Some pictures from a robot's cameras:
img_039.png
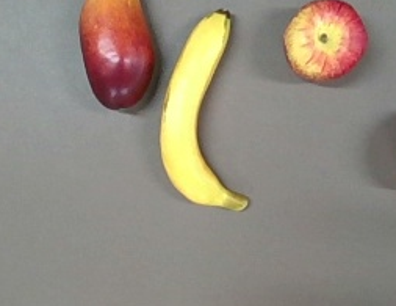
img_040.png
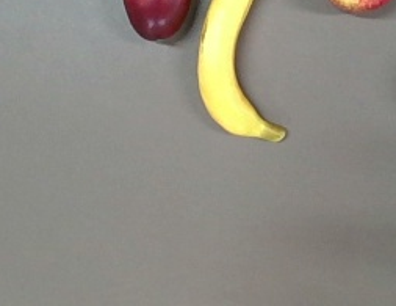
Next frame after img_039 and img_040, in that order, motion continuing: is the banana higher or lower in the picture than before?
higher
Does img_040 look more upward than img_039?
no
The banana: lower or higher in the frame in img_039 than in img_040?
lower
